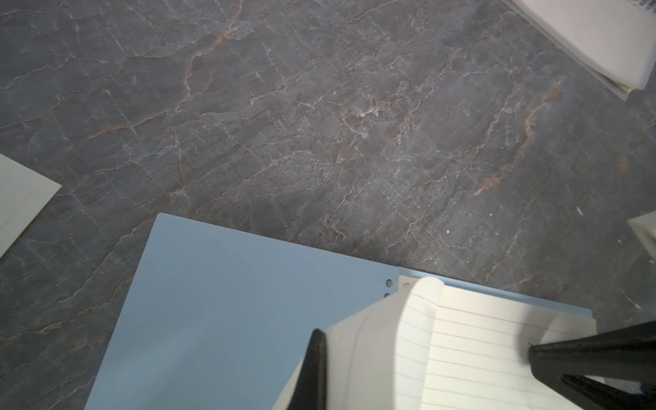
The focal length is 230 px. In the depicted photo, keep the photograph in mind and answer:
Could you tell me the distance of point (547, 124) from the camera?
9.42 inches

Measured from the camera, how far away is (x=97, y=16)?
192mm

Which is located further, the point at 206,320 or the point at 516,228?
the point at 516,228

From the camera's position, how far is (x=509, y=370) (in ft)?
0.578

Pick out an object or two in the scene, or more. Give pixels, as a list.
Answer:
- curled page (387, 319)

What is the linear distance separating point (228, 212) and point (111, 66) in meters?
0.148

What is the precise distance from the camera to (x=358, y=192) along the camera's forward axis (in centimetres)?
19.1

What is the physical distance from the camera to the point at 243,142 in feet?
0.611

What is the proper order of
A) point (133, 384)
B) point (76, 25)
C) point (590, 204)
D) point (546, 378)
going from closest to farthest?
point (133, 384) < point (546, 378) < point (76, 25) < point (590, 204)

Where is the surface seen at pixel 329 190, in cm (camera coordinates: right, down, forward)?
(0.3, -1.3, 18.8)

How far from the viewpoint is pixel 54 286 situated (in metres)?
0.147

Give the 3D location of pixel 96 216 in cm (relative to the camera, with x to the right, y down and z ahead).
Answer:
(-16.0, 0.6, 16.0)

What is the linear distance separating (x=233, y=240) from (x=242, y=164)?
56mm

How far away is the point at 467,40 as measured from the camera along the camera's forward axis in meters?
0.249

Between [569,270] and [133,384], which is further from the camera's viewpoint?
[569,270]

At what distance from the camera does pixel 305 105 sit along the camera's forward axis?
20.2cm

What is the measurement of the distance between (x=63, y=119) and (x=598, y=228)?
467mm

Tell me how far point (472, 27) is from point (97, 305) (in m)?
0.410
